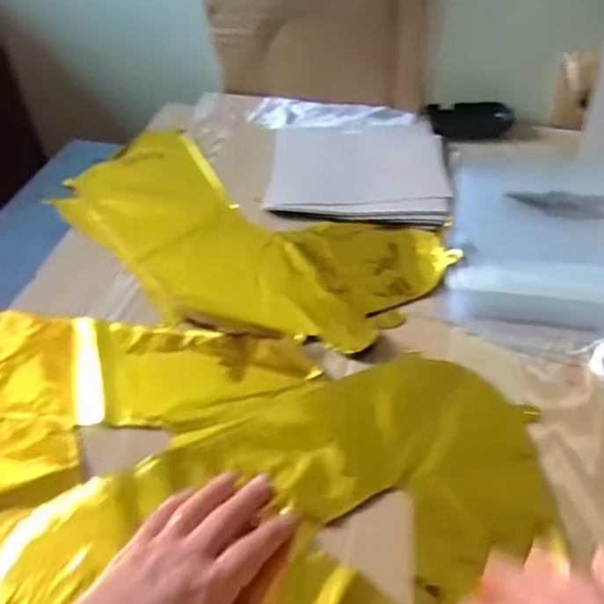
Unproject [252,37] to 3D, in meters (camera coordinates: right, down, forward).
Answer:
(-0.067, -0.361, 0.817)

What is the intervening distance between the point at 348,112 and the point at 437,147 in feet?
0.53

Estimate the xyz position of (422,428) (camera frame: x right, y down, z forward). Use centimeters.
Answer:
(9.2, 9.6, 45.3)

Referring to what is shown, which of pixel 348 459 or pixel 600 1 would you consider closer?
pixel 348 459

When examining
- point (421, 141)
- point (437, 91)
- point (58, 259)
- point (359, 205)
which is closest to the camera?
point (58, 259)

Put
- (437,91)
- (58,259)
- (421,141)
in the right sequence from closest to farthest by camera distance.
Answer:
1. (58,259)
2. (421,141)
3. (437,91)

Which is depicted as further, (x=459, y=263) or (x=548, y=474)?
(x=459, y=263)

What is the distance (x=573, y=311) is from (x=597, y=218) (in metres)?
0.14

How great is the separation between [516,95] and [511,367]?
452mm

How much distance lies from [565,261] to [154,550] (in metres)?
0.45

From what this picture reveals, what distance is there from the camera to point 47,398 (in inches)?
20.01

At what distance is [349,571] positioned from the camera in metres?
0.38

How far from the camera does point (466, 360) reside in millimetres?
500

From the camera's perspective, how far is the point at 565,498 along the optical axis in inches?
16.20

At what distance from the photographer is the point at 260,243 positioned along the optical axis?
0.62 m

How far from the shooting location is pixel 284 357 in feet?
1.66

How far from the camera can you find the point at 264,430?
46.0 centimetres

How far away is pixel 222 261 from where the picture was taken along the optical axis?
1.984ft

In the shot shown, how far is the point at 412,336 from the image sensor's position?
520 millimetres

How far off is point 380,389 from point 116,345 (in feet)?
0.74

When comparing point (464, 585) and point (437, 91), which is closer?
point (464, 585)

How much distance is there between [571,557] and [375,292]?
27.5 centimetres

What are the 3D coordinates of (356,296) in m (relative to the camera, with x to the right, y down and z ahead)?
(0.052, -0.005, 0.564)
